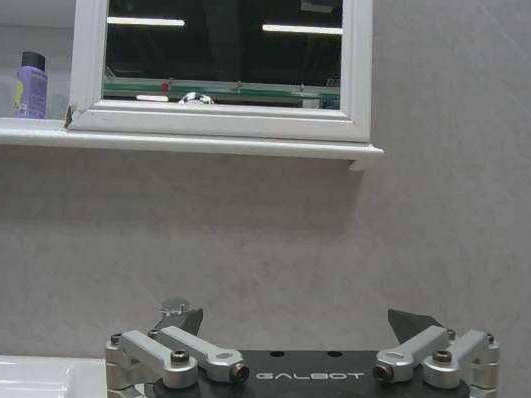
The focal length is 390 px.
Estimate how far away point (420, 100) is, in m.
0.735
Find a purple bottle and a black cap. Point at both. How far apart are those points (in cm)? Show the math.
Purple bottle: pixel (32, 81), depth ~ 64.5 cm
Black cap: pixel (32, 59), depth ~ 65.1 cm
Difference across the image ~ 3.9 cm
Depth difference = 65.1 - 64.5 = 0.6 cm
Total distance = sqrt(difference across the image**2 + depth difference**2) = sqrt(3.9**2 + 0.6**2) = 3.9 cm
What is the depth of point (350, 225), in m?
0.722
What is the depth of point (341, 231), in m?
0.721
